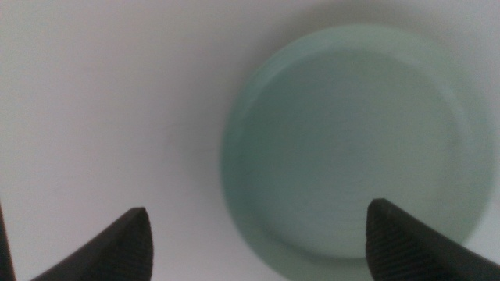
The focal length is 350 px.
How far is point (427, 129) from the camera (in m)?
0.24
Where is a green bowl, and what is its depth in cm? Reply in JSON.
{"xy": [358, 125], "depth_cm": 24.2}
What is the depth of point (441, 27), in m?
0.24
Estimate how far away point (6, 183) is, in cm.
24.1
